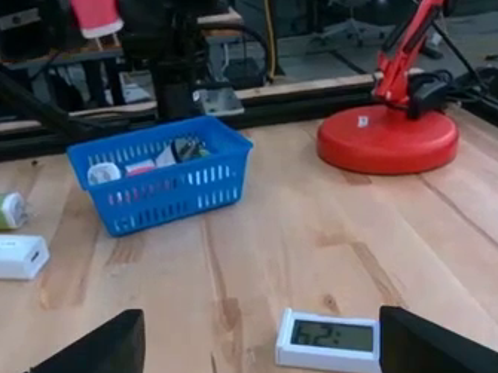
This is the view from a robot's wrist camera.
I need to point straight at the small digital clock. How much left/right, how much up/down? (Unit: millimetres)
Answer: 49 mm to the right; 92 mm down
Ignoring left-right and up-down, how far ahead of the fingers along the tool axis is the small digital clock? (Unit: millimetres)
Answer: 146 mm
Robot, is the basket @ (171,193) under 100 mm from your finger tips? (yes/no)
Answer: No
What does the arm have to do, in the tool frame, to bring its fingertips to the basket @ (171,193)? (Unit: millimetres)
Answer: 57 mm to the left; 45 mm down; 314 mm forward
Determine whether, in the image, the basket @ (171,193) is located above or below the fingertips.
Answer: Above
